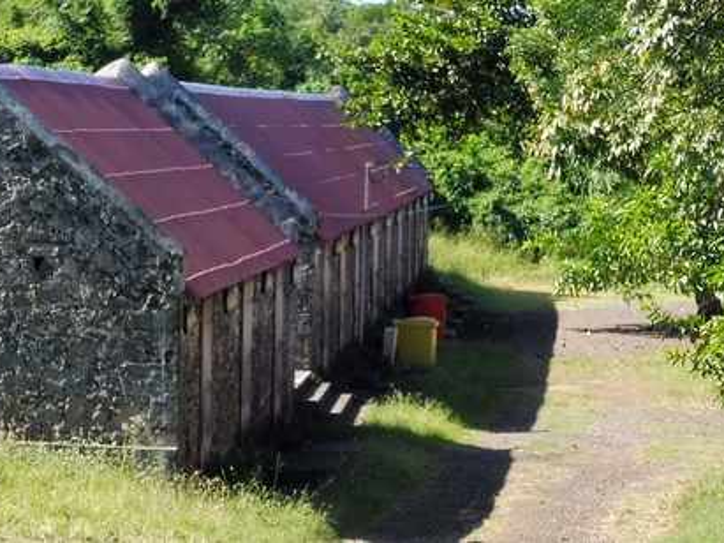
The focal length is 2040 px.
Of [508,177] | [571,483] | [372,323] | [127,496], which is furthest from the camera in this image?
[508,177]

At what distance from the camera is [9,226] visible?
16940 mm

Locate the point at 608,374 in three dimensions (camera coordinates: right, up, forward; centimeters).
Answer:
(353, -148, 2934)

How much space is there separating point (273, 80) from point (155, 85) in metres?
28.8

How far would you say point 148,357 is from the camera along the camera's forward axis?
16755 millimetres

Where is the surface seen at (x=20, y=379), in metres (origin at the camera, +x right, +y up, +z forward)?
(-2.86, -0.91, 17.05)

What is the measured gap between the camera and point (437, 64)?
26.1 m

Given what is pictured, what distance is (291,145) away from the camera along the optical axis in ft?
91.9

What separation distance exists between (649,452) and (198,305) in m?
7.18

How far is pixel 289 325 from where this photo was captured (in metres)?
22.3

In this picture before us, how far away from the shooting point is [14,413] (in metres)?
17.1

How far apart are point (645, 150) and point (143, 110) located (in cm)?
588

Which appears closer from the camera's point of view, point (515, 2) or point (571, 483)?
point (571, 483)

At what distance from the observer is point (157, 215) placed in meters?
17.9

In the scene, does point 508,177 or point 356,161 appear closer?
point 356,161

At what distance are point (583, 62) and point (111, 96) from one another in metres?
5.06

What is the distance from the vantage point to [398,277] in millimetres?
35265

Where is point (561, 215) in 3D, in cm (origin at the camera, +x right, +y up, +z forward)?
(393, 109, 4041)

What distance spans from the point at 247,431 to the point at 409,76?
7.73 meters

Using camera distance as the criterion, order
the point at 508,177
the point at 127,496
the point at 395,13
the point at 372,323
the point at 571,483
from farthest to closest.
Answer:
the point at 508,177 > the point at 372,323 > the point at 395,13 > the point at 571,483 > the point at 127,496

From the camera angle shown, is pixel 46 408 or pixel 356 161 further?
pixel 356 161

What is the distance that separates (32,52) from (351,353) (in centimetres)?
2148

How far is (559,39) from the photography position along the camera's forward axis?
905 inches
